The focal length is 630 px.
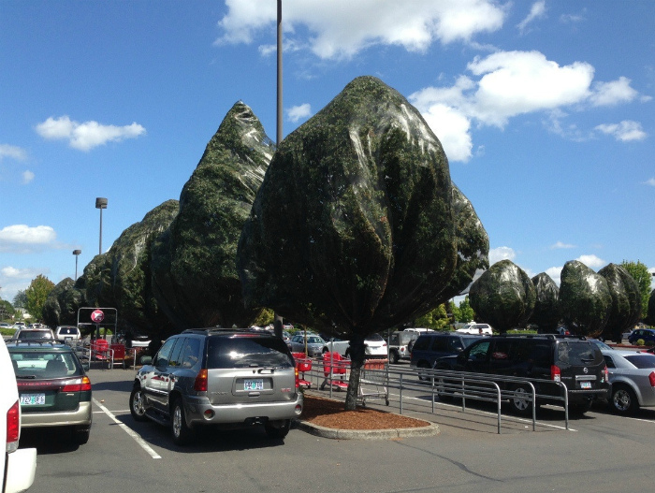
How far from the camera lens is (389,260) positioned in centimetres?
1070

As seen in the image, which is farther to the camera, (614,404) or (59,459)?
(614,404)

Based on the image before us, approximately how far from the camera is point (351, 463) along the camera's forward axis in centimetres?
854

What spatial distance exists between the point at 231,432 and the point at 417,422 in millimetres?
3292

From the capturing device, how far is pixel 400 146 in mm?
10914

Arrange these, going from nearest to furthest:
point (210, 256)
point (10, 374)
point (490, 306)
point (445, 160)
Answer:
point (10, 374)
point (445, 160)
point (210, 256)
point (490, 306)

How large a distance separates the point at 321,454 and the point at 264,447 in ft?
3.16

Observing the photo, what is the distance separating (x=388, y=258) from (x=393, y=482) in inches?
160

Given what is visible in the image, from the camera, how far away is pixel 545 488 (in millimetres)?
7328

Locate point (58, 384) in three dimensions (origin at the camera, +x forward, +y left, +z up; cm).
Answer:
(883, 378, -193)

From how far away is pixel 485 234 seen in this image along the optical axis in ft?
40.9

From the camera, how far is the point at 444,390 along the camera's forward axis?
14.9 m

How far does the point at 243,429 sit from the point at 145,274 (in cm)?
1452

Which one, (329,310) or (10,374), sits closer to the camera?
(10,374)

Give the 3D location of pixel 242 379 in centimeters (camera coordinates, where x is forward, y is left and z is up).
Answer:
(920, 124, -195)

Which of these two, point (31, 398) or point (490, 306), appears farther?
point (490, 306)

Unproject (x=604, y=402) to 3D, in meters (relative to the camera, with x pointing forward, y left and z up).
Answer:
(15.19, -6.69, -3.78)

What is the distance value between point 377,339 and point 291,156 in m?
23.4

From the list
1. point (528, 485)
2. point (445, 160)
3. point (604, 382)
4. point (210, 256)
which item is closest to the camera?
point (528, 485)

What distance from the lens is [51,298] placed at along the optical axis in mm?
52062

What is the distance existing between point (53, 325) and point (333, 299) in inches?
1849

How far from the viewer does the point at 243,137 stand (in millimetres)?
18016

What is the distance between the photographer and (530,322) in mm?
51469
